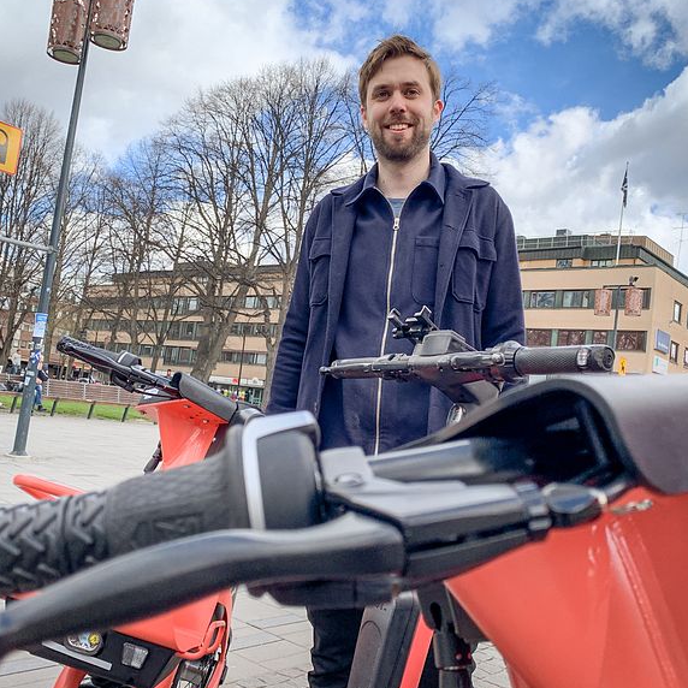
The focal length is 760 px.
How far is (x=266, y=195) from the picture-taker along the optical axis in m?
26.7

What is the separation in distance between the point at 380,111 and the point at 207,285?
26.5m

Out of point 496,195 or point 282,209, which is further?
point 282,209

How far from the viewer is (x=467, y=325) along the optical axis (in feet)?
7.33

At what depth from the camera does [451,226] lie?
225 cm

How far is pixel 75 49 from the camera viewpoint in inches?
412

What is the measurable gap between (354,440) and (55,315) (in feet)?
120

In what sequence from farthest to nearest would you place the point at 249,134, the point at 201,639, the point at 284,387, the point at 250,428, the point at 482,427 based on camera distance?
the point at 249,134 → the point at 284,387 → the point at 201,639 → the point at 482,427 → the point at 250,428

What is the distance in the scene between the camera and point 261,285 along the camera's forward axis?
26.6 m

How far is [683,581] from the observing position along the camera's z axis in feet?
2.37

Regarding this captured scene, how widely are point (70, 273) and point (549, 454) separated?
1460 inches

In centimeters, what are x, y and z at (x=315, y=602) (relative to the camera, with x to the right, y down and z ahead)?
(-2, 16, 48)

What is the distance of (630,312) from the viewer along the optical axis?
116 ft

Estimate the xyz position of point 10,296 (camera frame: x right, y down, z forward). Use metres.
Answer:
(-15.07, -2.15, 34.28)

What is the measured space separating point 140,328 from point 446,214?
122ft

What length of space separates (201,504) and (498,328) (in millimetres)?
1906

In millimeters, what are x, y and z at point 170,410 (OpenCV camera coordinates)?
(-575, 221, 2518)

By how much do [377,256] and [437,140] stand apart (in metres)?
20.2

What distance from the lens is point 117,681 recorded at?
1.98m

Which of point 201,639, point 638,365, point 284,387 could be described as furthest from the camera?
point 638,365

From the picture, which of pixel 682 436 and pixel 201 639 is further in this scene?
pixel 201 639

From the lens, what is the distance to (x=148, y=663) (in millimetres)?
1962

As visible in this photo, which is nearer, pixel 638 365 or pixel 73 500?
pixel 73 500
